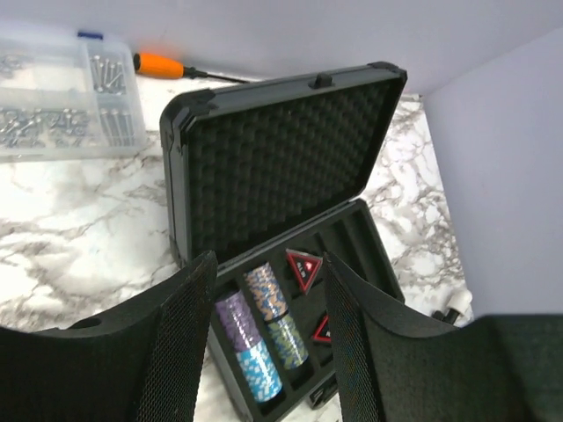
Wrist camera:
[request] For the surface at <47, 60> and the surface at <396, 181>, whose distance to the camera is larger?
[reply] Of the surface at <47, 60> and the surface at <396, 181>, the more remote from the camera is the surface at <396, 181>.
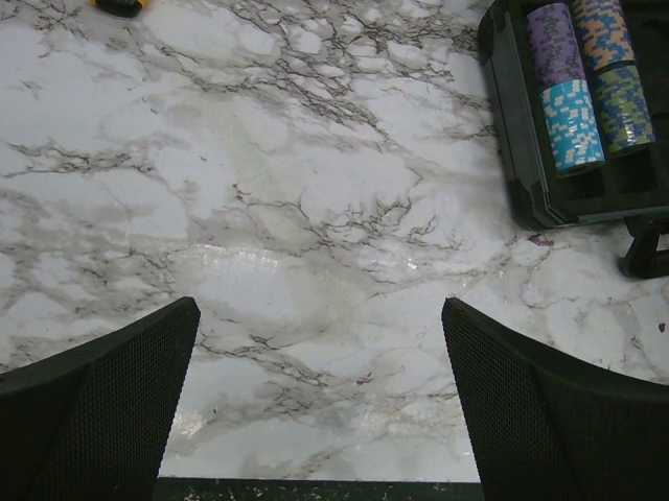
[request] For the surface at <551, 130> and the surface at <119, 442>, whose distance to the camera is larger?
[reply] Of the surface at <551, 130> and the surface at <119, 442>, the more remote from the camera is the surface at <551, 130>.
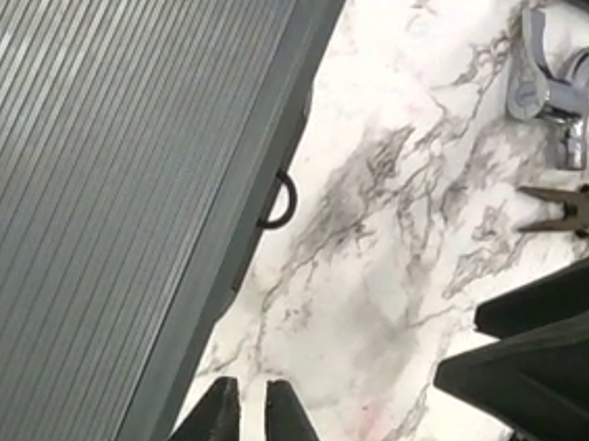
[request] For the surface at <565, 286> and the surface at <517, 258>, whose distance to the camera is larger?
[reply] Of the surface at <565, 286> and the surface at <517, 258>, the more remote from the camera is the surface at <517, 258>.
